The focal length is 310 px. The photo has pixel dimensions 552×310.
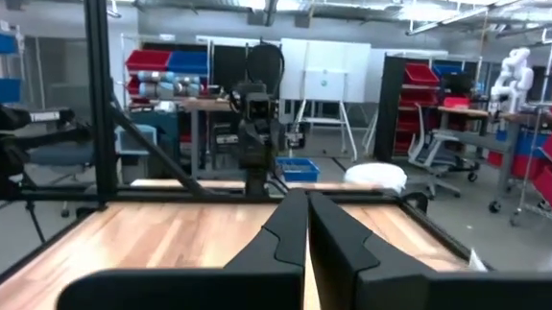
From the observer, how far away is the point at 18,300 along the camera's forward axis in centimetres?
40.6

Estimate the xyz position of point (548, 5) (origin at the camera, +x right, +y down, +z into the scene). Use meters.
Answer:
(3.723, -2.046, 4.149)

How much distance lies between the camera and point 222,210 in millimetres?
712

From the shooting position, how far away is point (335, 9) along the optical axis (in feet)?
15.25

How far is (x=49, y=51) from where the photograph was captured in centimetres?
379.4

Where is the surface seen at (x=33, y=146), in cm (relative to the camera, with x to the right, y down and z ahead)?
(-55.7, -2.0, 71.1)

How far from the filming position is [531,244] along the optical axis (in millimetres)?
2305

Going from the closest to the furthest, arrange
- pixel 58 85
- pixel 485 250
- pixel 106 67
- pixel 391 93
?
pixel 106 67, pixel 485 250, pixel 58 85, pixel 391 93

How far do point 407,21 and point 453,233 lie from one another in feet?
12.12

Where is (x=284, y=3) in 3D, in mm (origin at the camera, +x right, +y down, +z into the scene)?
(128, -2254, 4572)

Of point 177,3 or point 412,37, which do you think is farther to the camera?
point 412,37

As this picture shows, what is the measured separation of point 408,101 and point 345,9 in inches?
69.79

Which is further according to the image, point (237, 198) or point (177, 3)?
point (177, 3)

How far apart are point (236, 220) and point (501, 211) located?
10.347ft

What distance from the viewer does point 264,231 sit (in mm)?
74

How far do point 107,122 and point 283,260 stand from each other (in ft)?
2.46

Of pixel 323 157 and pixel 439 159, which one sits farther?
pixel 323 157

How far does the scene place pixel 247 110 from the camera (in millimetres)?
602

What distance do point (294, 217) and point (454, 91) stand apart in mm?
4569

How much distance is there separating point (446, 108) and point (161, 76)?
305.2 cm

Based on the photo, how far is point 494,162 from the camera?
3107 mm

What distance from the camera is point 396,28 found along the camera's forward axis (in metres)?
4.84

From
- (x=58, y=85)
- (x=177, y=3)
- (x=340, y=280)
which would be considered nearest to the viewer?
(x=340, y=280)
